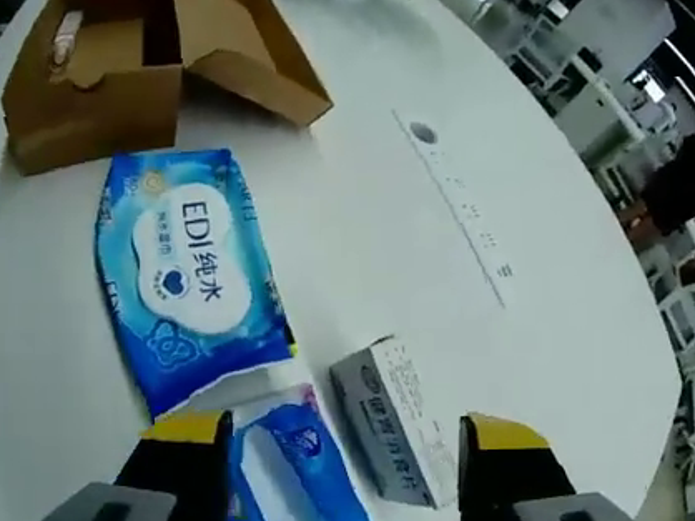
sensor-to-point at x=238, y=24 distance (cm)	36.7
depth reading for the point at x=478, y=198 (cm)	43.5
the point at x=182, y=243/the point at x=516, y=501 farther from lens	point at x=182, y=243
range the point at x=424, y=250 to the point at x=478, y=198 (cm)	14.4
